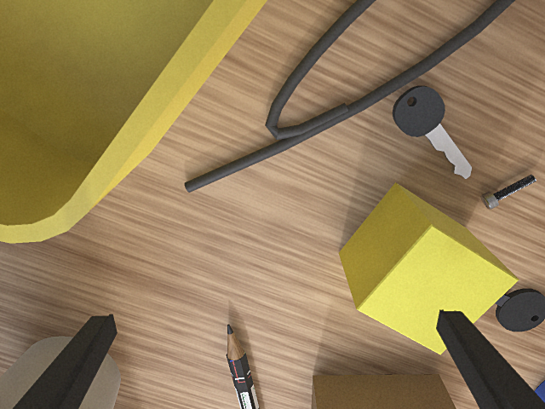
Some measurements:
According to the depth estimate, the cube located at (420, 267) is 143 mm from the camera.
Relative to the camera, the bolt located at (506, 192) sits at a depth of 173 mm.
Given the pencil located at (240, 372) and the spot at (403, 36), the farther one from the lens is the pencil located at (240, 372).
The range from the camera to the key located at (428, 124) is 162 mm.
